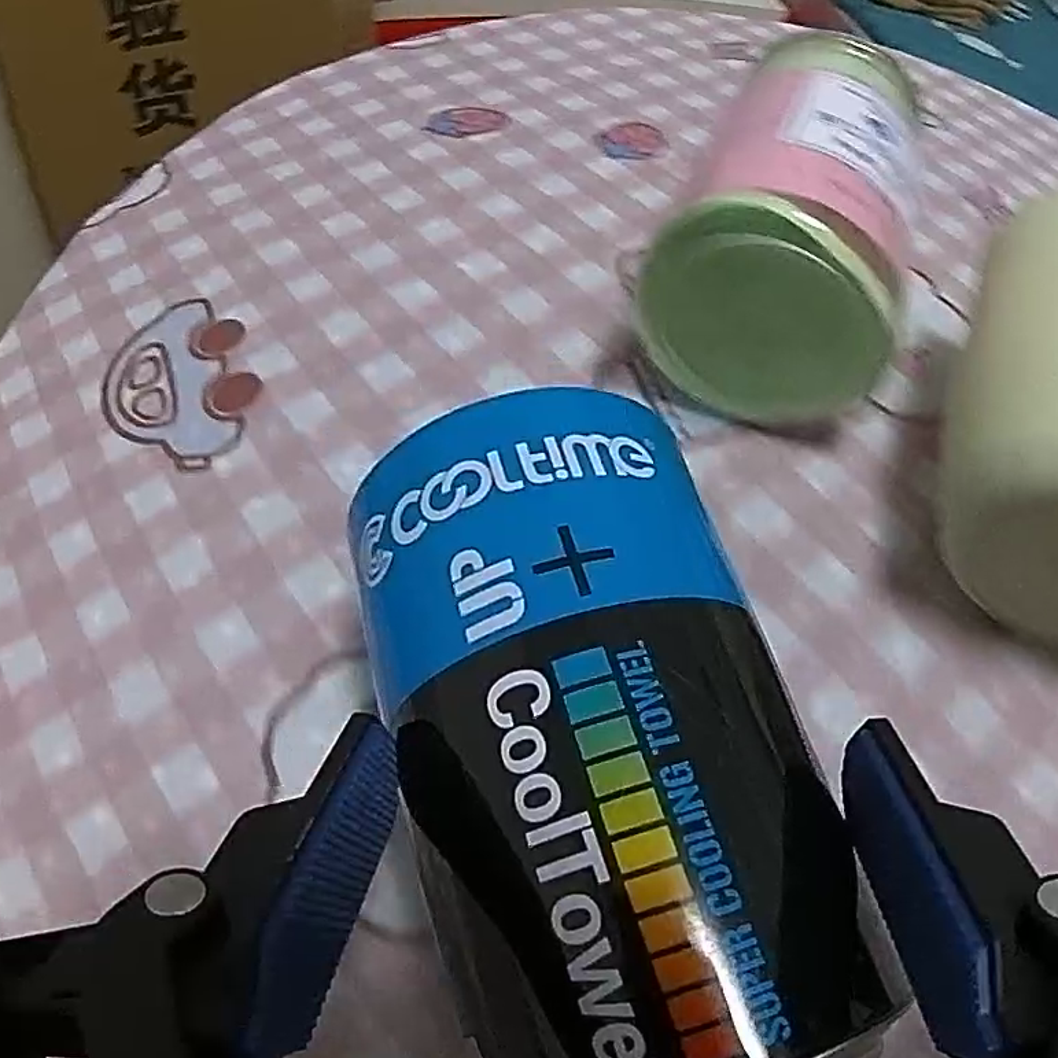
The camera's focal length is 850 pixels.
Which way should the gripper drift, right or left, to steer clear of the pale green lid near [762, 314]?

Left.

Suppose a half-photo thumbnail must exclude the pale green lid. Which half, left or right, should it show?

Left.

